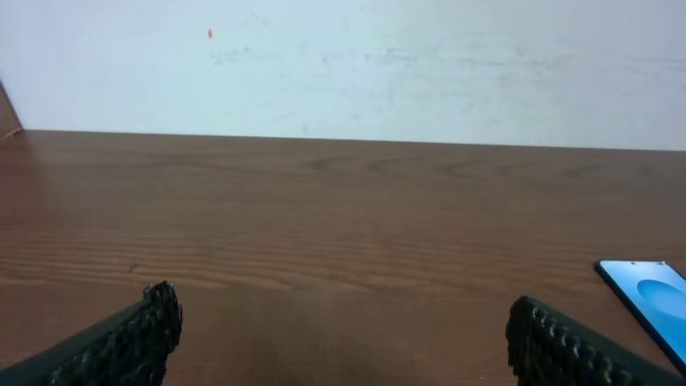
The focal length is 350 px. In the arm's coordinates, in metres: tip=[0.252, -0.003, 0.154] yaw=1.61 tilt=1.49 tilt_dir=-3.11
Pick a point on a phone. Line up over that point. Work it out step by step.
Phone: pixel (646, 283)
Where the gripper would land: below the image
Offset right in the image: about 0.296 m
Offset up in the image: about 0.177 m
Image right, in the arm's axes = (cos(yaw), sin(yaw)) = (cos(1.61), sin(1.61)) = (-0.039, 0.999)
Image up, in the arm's axes = (-sin(yaw), cos(yaw)) = (-0.999, -0.039)
Move = offset right * image right + offset up * image up = 0.296 * (-0.039, 0.999) + 0.177 * (-0.999, -0.039) = (-0.188, 0.289) m
Target = tip + move = (0.252, -0.003) + (-0.188, 0.289) = (0.064, 0.286) m
Length of the move = sqrt((-0.188)^2 + 0.289^2) = 0.345 m
Lined up to begin with (within 0.02 m)? 0.345 >= 0.02, so no
